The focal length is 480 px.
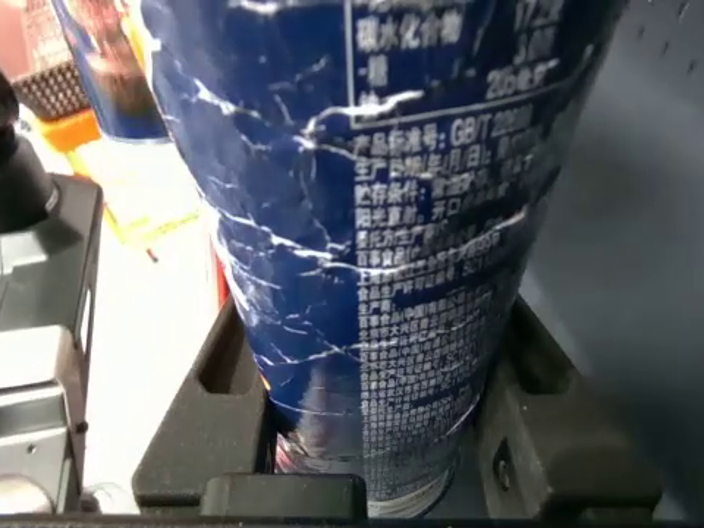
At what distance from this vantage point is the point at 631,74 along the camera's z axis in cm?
34.0

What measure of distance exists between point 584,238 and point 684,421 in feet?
0.305

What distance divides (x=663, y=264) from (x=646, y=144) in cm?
9.6

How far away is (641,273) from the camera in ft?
0.750

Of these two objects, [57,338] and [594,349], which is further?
[57,338]

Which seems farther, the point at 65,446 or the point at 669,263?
the point at 65,446

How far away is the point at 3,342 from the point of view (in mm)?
370

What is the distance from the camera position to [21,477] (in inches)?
12.93

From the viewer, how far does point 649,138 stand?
0.293 metres

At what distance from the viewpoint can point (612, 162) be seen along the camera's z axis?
0.280 metres

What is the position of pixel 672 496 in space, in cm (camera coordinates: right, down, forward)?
(11.6, 8.4, 17.7)

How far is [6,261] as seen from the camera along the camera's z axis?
419 millimetres

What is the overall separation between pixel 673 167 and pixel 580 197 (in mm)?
61

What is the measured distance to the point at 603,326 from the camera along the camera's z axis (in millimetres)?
214

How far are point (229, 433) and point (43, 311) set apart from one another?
0.401 metres

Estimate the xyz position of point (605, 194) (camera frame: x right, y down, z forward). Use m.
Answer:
(0.137, -0.038, 0.263)

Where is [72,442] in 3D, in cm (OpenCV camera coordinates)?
(-21.2, 13.5, 35.4)

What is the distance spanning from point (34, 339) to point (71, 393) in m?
0.054

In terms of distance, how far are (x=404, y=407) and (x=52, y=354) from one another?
381 millimetres

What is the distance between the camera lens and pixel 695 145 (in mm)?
285

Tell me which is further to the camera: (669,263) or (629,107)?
(629,107)
